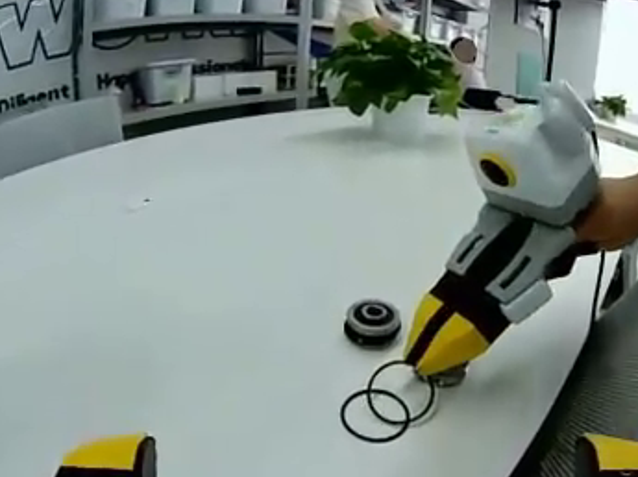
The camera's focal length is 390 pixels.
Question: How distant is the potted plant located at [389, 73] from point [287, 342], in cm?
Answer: 76.8

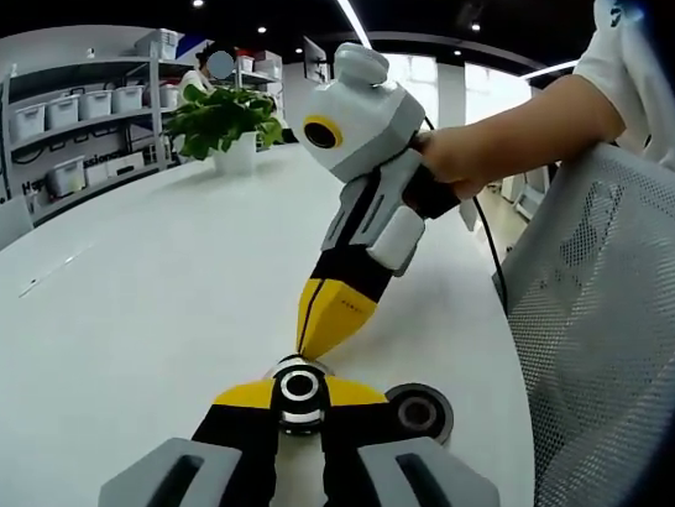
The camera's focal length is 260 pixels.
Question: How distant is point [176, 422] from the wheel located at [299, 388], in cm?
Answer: 7.6

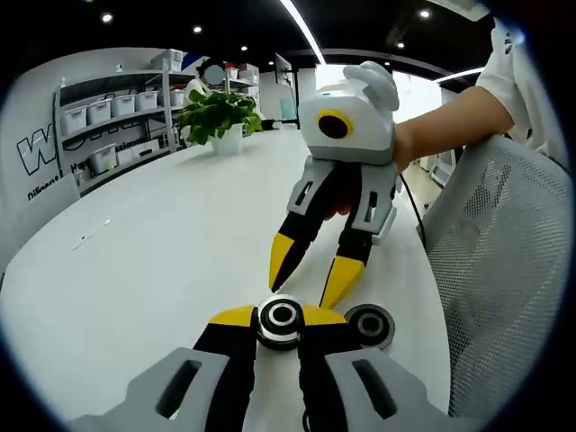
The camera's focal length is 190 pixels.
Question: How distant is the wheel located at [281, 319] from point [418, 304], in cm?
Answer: 13.0

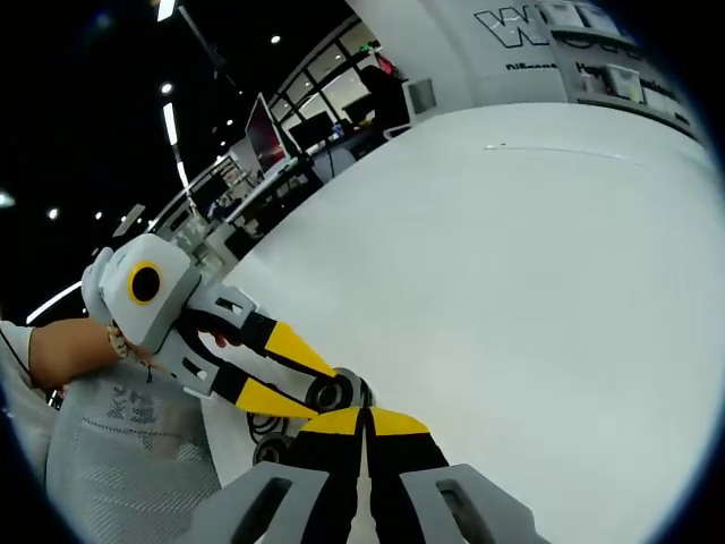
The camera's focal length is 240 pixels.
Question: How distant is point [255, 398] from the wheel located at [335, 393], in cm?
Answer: 4.9

